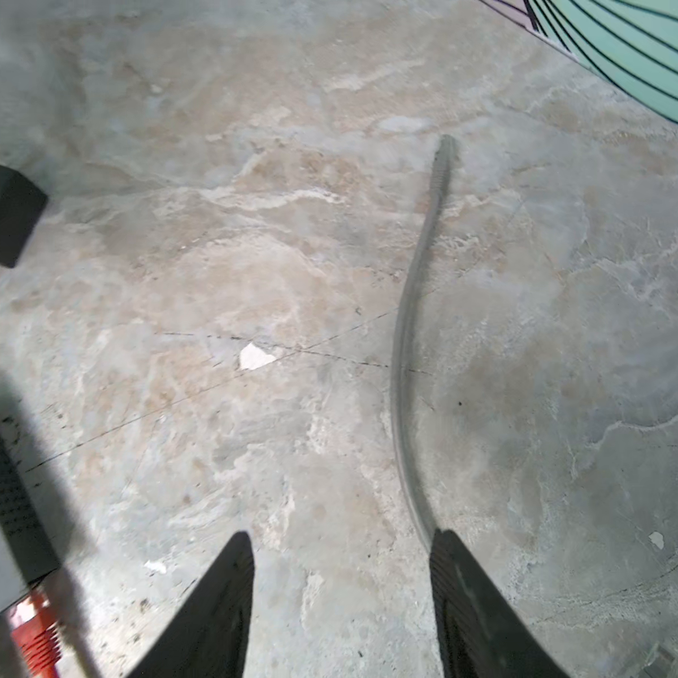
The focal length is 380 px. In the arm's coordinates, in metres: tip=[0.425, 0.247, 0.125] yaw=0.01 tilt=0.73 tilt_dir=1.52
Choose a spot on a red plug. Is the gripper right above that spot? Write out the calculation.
Red plug: pixel (34, 631)
Going straight down, the gripper lands at: (324, 491)
Error right in the image ≈ -0.135 m
Error up in the image ≈ -0.054 m
Image right, in the arm's axes = (cos(yaw), sin(yaw)) = (cos(0.01), sin(0.01)) = (1.000, 0.010)
Image up, in the arm's axes = (-sin(yaw), cos(yaw)) = (-0.010, 1.000)
Move = error right × image right + error up × image up = -0.135 × (1.000, 0.010) + (-0.054) × (-0.010, 1.000) = (-0.134, -0.055) m
Goal = tip + move = (0.425, 0.247) + (-0.134, -0.055) = (0.291, 0.192) m
Distance to move = √((-0.134)² + (-0.055)²) = 0.145 m
Lined up (within 0.02 m)? 0.145 ≥ 0.02, so no
